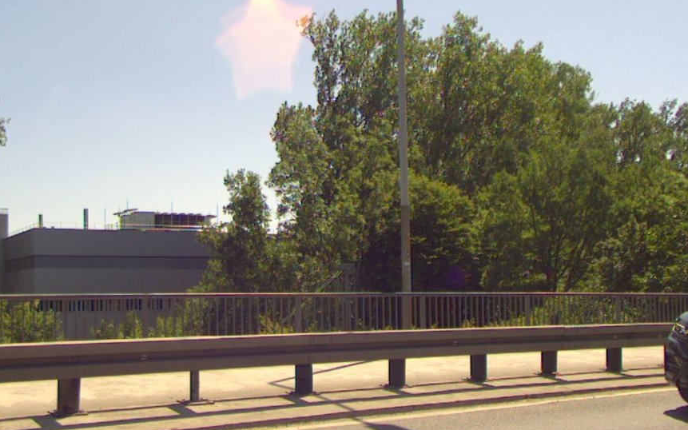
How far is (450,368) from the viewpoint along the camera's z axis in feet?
34.4

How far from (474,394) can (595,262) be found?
34.4m

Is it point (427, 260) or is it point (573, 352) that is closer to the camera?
point (573, 352)

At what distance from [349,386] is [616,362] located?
475 cm

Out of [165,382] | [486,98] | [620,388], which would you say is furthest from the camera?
[486,98]

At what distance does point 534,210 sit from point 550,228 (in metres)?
4.33

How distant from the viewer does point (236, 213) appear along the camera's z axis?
4517 centimetres

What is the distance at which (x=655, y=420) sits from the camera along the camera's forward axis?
8012mm

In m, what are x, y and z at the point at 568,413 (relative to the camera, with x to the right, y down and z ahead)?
(2.21, 1.92, 8.17)

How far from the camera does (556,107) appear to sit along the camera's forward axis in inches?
2809

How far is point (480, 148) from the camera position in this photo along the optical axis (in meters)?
67.3

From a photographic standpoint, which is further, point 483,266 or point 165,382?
point 483,266

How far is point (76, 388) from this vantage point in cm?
796

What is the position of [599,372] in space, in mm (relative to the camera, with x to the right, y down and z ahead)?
(3310, 2005, 10819)

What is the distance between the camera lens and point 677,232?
112 feet

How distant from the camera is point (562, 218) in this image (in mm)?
45698

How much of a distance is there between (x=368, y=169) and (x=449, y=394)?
128ft

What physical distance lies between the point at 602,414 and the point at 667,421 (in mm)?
577

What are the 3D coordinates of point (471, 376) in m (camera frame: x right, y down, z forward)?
(1.53, 1.90, 9.85)

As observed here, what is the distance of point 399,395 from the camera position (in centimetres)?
846

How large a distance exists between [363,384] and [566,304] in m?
30.2

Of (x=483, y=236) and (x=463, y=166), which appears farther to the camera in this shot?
(x=463, y=166)

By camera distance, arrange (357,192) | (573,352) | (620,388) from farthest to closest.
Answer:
(357,192)
(573,352)
(620,388)
